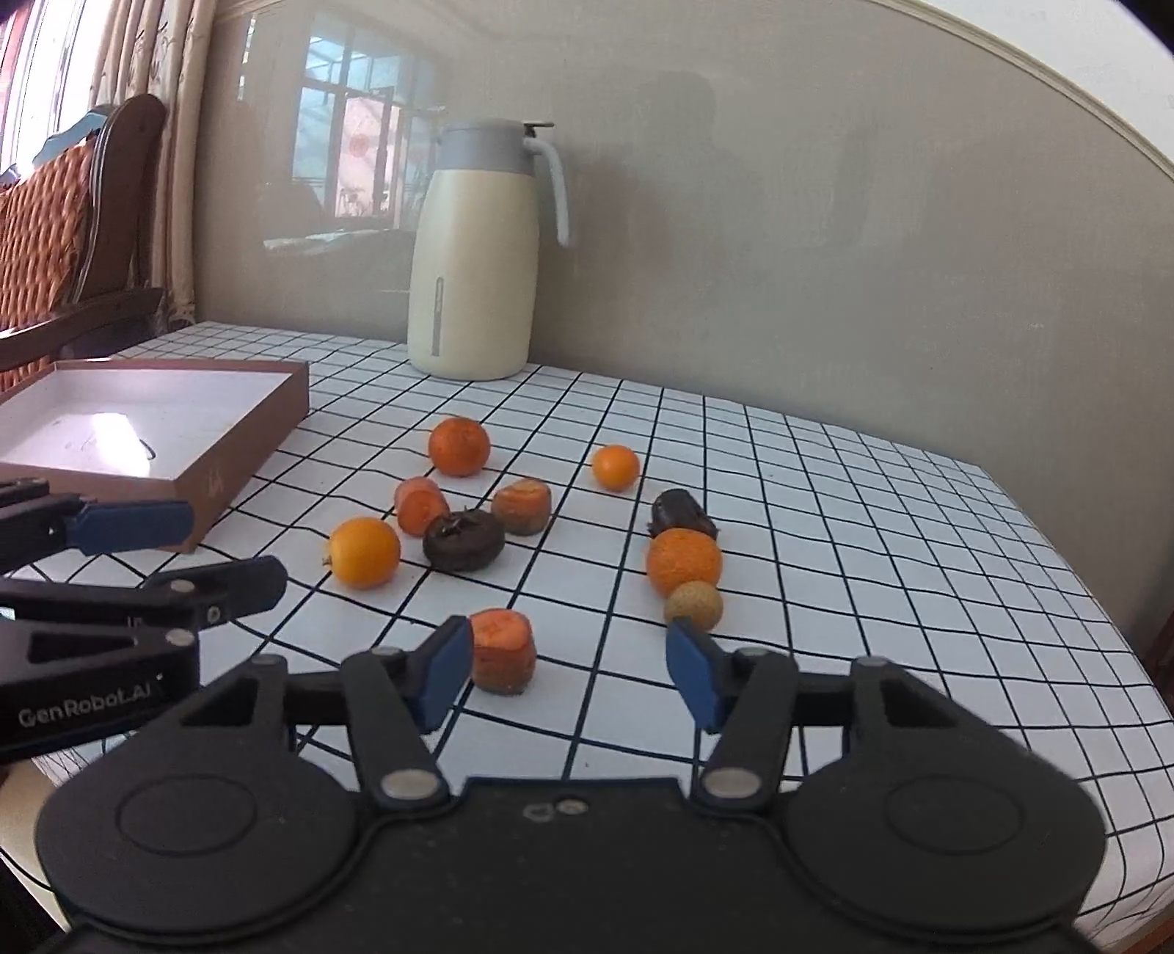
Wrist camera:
**If the dark fruit @ (x=467, y=541) were pushed toward the left edge of the photo, would it get horizontally farther from the orange @ (x=682, y=555)?**
Yes.

**Is this statement false or true: the orange @ (x=682, y=555) is not to the right of the dark fruit @ (x=467, y=541)?**
False.

